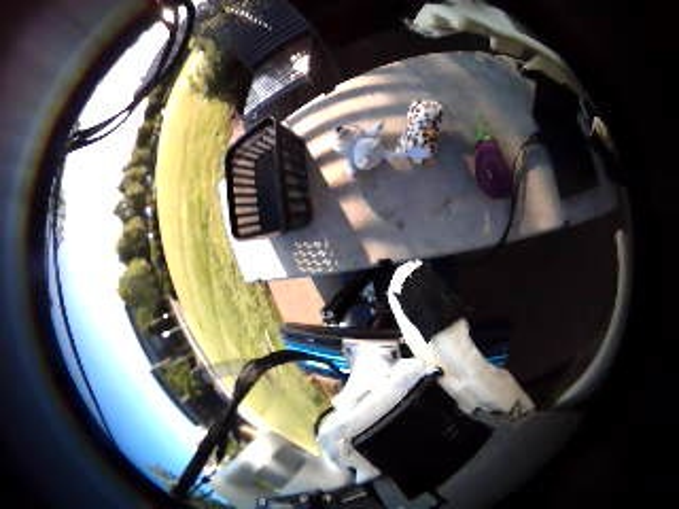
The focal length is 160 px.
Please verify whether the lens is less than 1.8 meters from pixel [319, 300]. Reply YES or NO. YES
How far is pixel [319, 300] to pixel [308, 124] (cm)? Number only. 123
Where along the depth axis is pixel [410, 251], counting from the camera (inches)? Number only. 17
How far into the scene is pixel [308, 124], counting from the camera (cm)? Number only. 45
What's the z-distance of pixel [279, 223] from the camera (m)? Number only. 0.59
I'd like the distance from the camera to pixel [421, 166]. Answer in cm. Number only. 35
